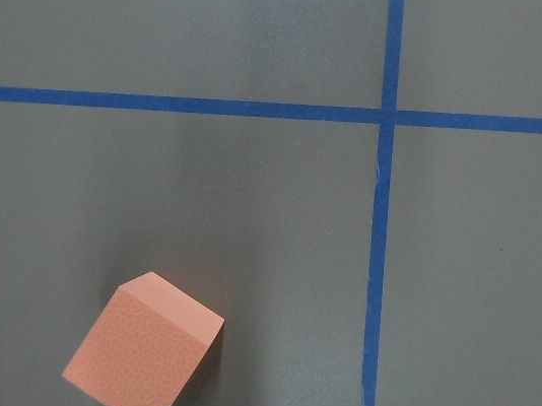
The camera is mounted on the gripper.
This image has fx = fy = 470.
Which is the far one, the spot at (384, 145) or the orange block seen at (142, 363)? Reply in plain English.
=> Of the spot at (384, 145) and the orange block seen at (142, 363), the one farther from the camera is the spot at (384, 145).
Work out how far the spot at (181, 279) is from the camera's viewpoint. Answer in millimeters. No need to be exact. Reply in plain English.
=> In this image, the depth of the spot at (181, 279) is roughly 323 mm.
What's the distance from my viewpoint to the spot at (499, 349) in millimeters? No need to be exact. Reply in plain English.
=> In camera coordinates, the spot at (499, 349) has a depth of 317 mm.
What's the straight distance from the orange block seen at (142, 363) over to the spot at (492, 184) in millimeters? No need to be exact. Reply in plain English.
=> The distance of the orange block seen at (142, 363) from the spot at (492, 184) is about 248 mm.
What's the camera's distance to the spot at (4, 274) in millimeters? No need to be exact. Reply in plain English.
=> Looking through the camera, the spot at (4, 274) is about 327 mm away.
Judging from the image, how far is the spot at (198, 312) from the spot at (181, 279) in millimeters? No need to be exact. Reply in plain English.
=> The distance from the spot at (198, 312) to the spot at (181, 279) is 34 mm.
